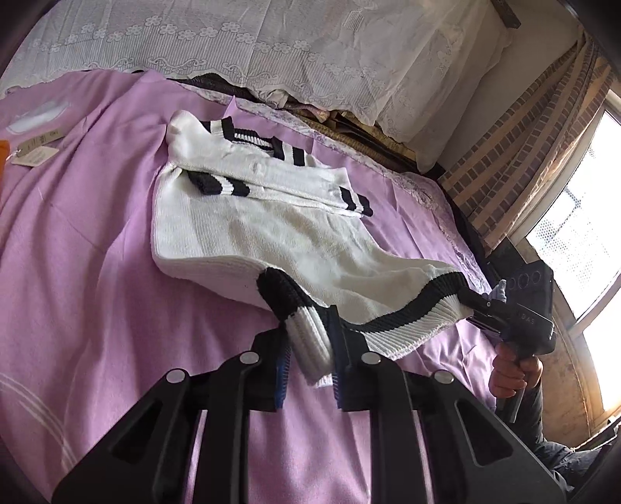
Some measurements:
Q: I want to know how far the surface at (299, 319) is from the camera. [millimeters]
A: Its depth is about 95 mm.
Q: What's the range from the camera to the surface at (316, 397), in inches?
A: The depth is 6.3 in.
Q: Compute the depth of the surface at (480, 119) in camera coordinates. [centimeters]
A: 75.0 cm.
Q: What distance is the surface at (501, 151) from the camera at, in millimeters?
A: The depth is 671 mm.
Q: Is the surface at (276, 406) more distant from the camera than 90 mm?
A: No
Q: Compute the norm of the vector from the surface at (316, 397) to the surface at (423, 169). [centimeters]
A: Estimated: 107.0 cm.
